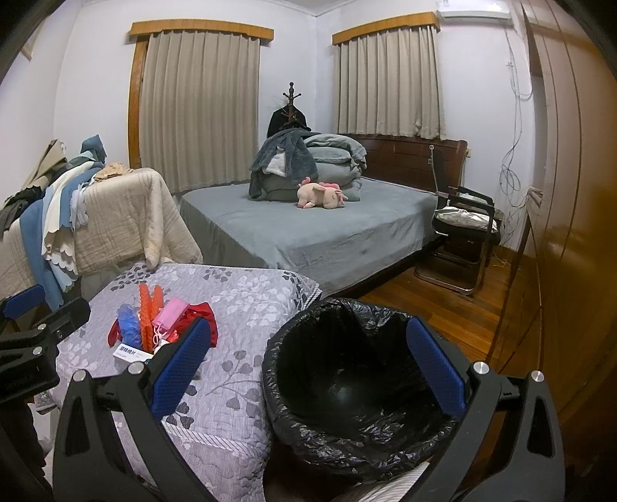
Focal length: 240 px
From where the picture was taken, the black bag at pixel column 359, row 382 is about 451 mm away.
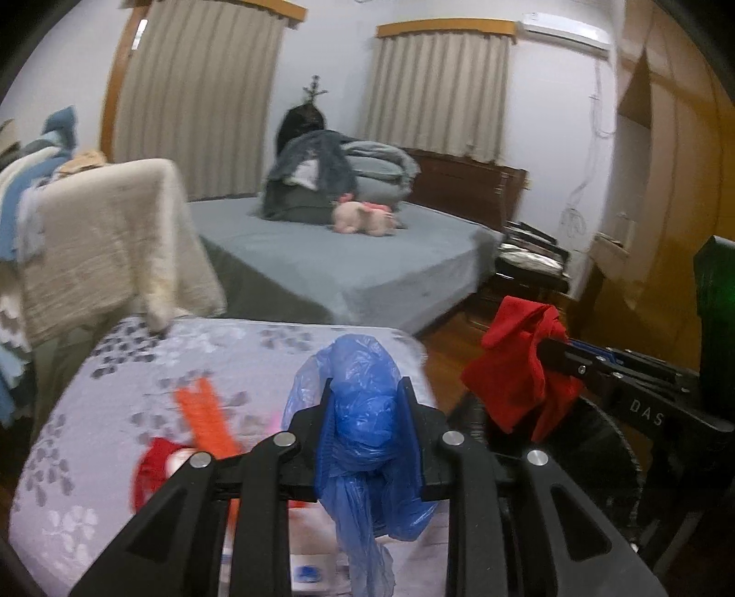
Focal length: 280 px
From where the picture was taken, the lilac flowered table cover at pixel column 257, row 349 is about 418 mm away.
